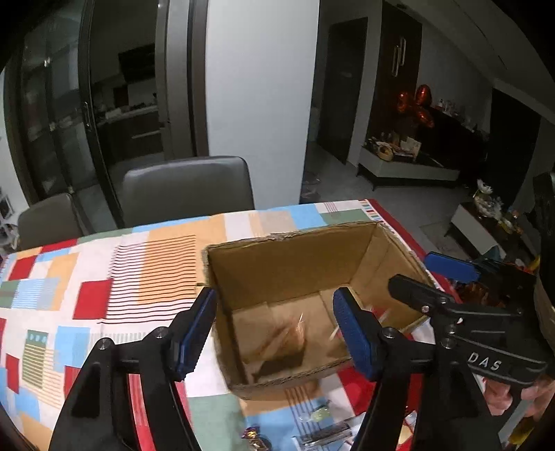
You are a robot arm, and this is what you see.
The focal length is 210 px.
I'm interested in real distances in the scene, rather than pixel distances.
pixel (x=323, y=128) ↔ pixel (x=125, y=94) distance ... 324 centimetres.
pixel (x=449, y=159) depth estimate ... 231 centimetres.
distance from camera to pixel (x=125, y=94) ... 214 centimetres.
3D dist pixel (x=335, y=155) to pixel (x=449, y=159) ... 189 centimetres.
